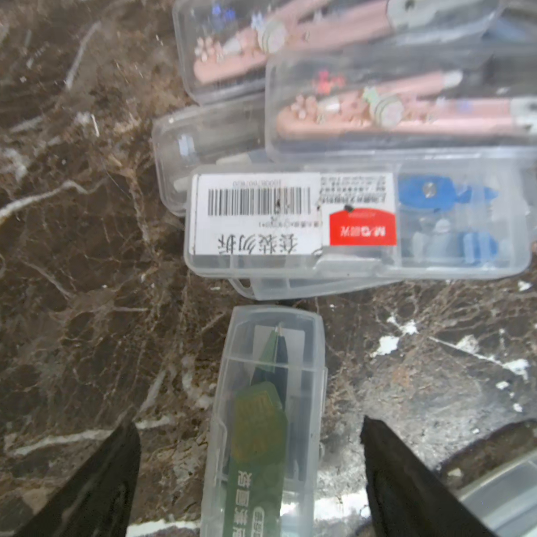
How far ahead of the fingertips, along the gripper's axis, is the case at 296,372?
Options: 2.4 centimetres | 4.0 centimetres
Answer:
4.0 centimetres
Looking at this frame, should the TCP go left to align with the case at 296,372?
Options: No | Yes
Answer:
No
